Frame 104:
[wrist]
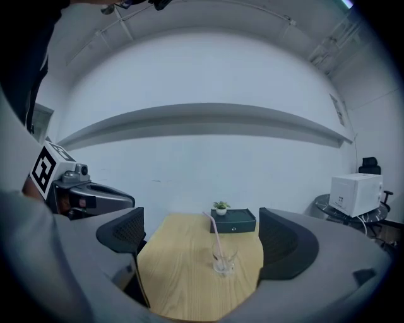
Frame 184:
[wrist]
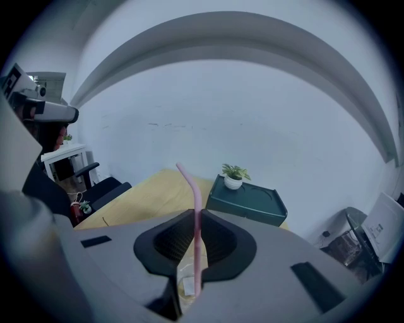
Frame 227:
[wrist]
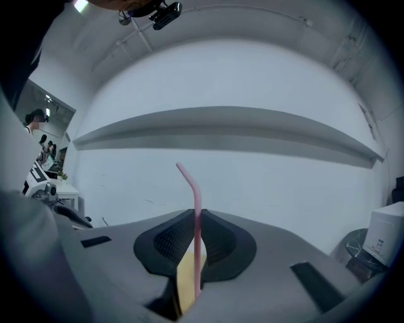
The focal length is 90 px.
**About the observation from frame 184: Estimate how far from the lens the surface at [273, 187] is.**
41.0 cm from the camera.

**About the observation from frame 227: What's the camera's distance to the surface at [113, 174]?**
62.6 cm or so.

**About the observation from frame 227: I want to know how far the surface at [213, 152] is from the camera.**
Around 51.4 cm.

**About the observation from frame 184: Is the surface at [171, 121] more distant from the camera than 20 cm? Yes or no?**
yes

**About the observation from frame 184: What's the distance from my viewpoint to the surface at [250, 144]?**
38.8 cm, roughly.

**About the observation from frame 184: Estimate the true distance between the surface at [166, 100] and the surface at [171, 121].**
About 11.6 cm, straight-line.

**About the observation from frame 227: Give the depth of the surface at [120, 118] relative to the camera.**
The camera is 52.1 cm from the surface at [120, 118].

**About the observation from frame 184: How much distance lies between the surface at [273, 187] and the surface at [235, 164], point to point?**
Just about 23.7 cm.

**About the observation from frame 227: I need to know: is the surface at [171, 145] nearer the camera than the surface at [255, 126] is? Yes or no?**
no

